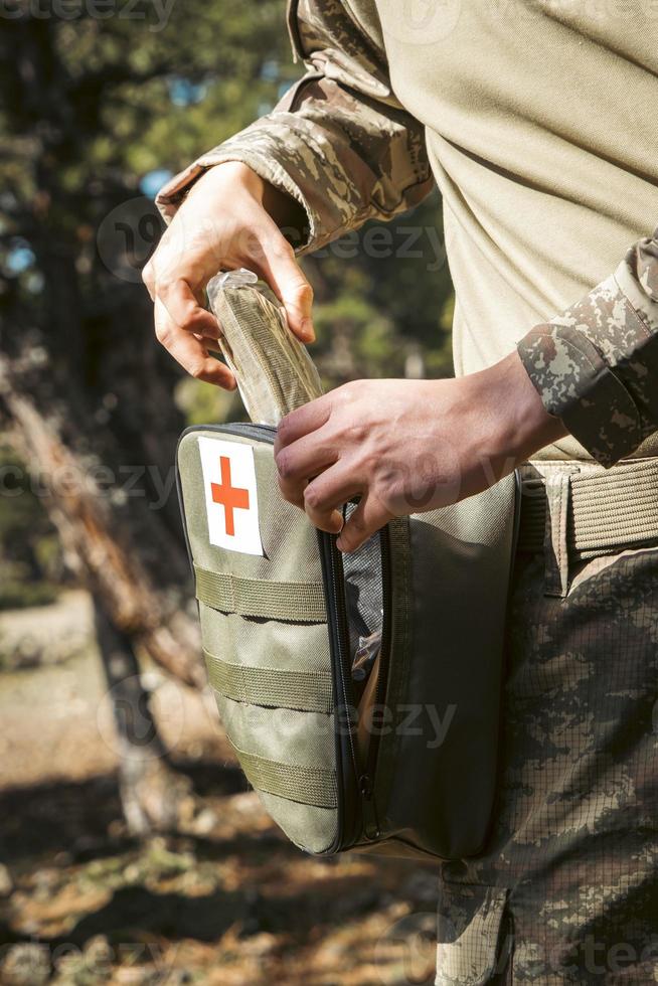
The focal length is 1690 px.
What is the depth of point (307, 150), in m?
0.921
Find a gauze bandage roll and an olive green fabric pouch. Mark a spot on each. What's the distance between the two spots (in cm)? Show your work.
Gauze bandage roll: at (262, 348), depth ≈ 83.2 cm
Olive green fabric pouch: at (352, 654), depth ≈ 80.5 cm
Gap in the image plane ≈ 15.5 cm
Depth gap = 83.2 - 80.5 = 2.7 cm
Total distance = √(gap in the image plane² + depth gap²) = √(15.5² + 2.7²) = 15.7 cm
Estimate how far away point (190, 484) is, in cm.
84.0
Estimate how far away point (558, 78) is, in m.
0.771
